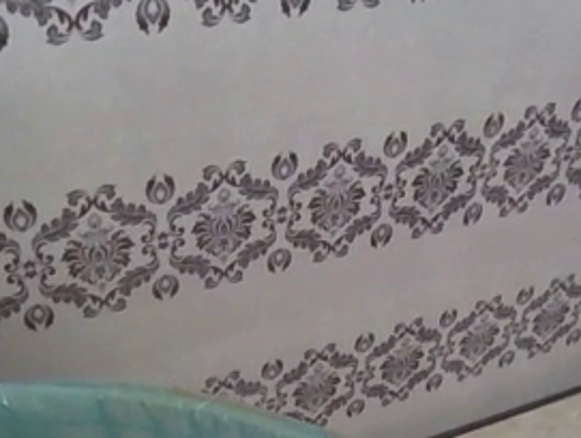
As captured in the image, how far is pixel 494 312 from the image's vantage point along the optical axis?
0.534 m

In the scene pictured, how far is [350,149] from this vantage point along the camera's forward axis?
1.341 ft

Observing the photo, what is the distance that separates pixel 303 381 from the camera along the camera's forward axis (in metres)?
0.488

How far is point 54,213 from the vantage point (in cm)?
35.8

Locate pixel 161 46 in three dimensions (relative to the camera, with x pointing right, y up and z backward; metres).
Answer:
(-0.050, 0.066, -0.338)

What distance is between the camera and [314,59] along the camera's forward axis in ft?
1.220

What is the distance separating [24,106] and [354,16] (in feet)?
0.464

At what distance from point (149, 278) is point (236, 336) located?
6.9 centimetres

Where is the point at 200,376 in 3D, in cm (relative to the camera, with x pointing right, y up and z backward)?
(-4.8, -8.5, -45.0)

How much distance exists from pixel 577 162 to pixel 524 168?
0.039 meters

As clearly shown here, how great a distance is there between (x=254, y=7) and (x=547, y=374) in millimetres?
384

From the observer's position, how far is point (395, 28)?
15.02 inches

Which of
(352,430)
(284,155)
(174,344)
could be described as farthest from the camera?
(352,430)

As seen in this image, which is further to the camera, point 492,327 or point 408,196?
point 492,327

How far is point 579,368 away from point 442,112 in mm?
295

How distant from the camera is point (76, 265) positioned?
0.377m

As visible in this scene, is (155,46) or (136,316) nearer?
(155,46)

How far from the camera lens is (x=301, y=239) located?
1.404 feet

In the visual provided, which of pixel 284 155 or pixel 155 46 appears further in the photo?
pixel 284 155

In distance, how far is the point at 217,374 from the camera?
0.455 metres

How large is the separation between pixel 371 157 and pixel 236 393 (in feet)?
0.507

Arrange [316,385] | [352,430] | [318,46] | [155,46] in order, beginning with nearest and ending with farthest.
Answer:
1. [155,46]
2. [318,46]
3. [316,385]
4. [352,430]

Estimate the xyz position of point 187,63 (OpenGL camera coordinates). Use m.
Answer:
(-0.041, 0.061, -0.347)
